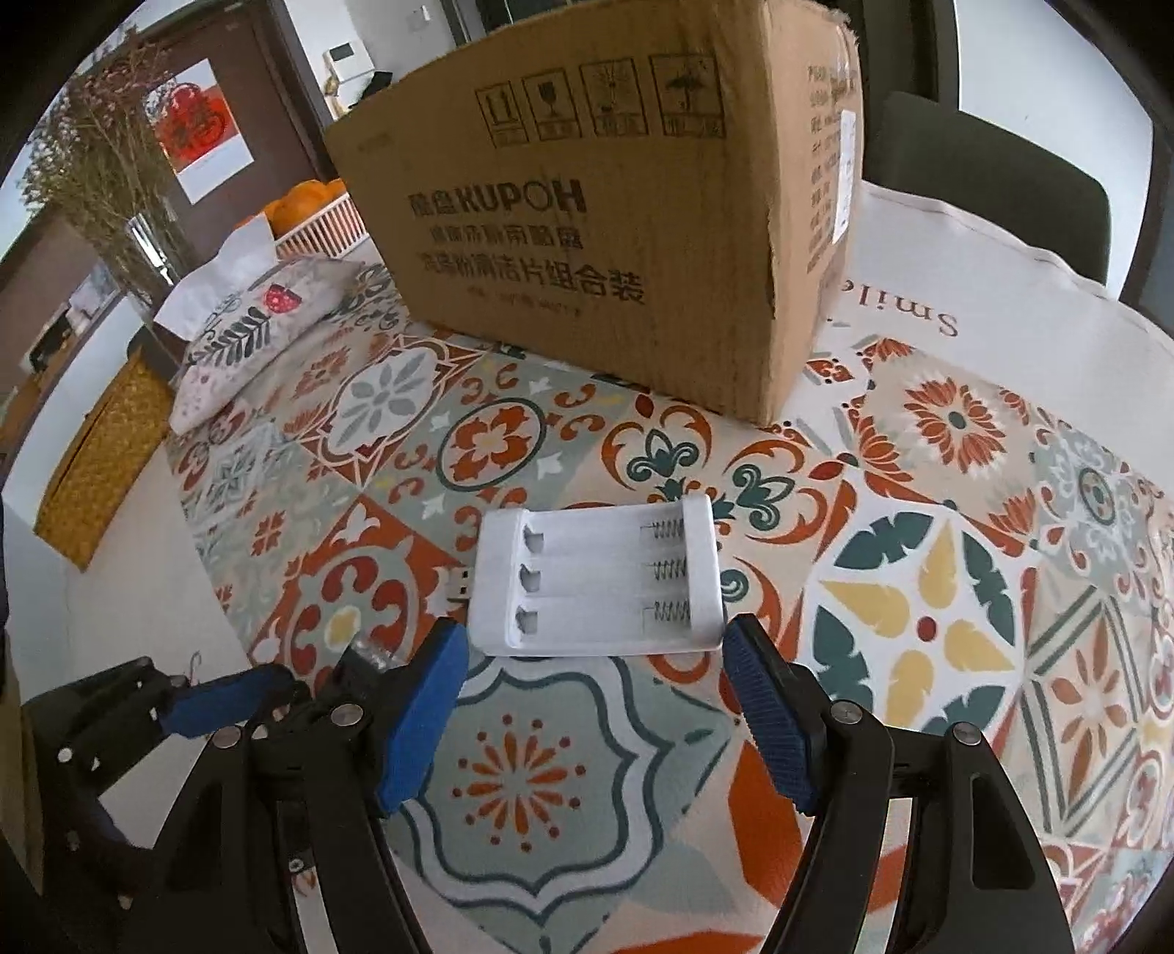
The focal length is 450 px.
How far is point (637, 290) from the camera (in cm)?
14.1
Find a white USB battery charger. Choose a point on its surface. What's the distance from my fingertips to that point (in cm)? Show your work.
Where the fingertips would meet: pixel (597, 630), depth ~ 12.9 cm
White USB battery charger: pixel (593, 581), depth ~ 13.7 cm
Forward = object depth - fingertip depth = 13.7 - 12.9 = 0.8 cm
Right of the fingertips ~ -0.1 cm
Down from the fingertips ~ -1.3 cm
Straight-line distance = sqrt(forward**2 + right**2 + down**2) = sqrt(0.8**2 + (-0.1)**2 + (-1.3)**2) = 1.5 cm
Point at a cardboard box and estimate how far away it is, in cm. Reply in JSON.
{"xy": [617, 187], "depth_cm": 10.9}
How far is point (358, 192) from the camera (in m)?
0.17
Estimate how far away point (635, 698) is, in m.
0.12
